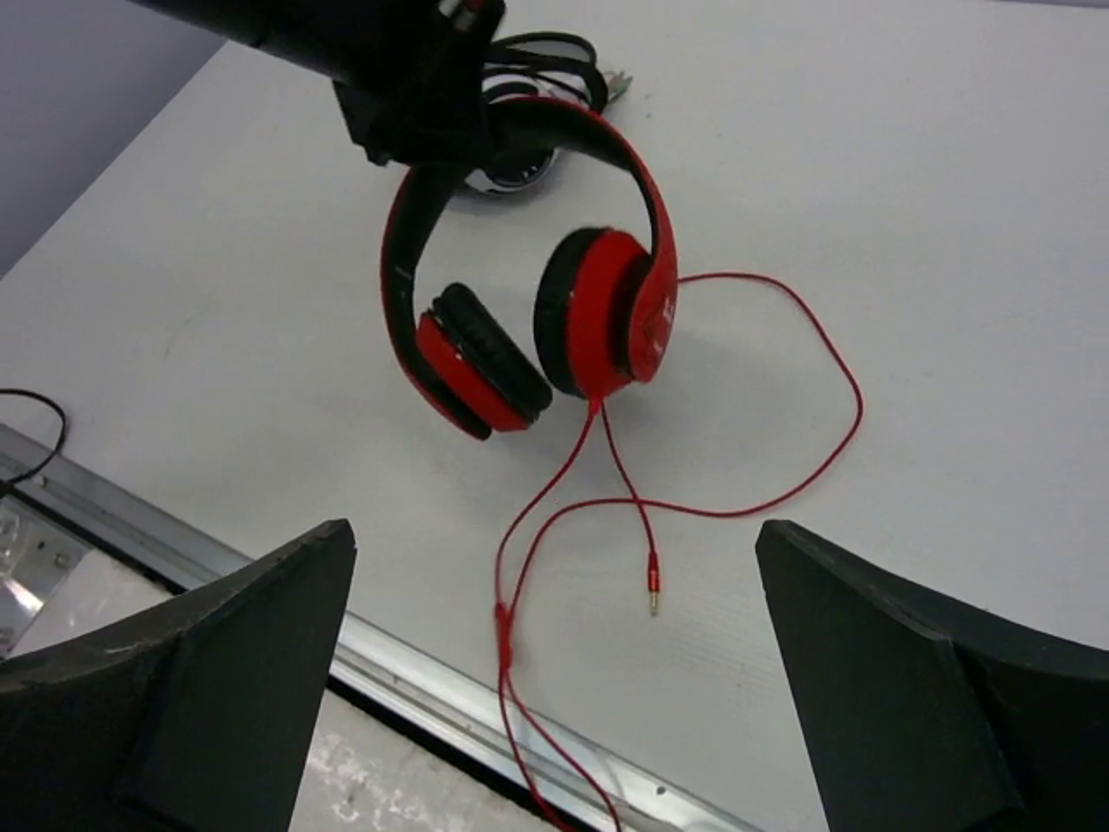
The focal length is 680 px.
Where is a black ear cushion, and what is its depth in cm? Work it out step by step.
Pixel: (463, 319)
Edge pixels: (442, 293), (541, 412)
Apparent size = √((541 - 442)² + (412 - 293)²) = 155 px
Physical size ≈ 7.8 cm
Distance from the camera = focal length × physical size / apparent size = 680 × 7.8 / 155 = 34.2 cm
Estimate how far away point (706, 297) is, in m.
0.506
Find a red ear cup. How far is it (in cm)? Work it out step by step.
Pixel: (472, 354)
Edge pixels: (431, 305), (530, 424)
Apparent size = √((530 - 431)² + (424 - 305)²) = 155 px
Physical size ≈ 7.8 cm
Distance from the camera = focal length × physical size / apparent size = 680 × 7.8 / 155 = 34.2 cm
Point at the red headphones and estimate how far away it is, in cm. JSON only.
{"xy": [607, 295], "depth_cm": 32.5}
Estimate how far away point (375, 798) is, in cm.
38.4
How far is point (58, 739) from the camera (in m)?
0.062
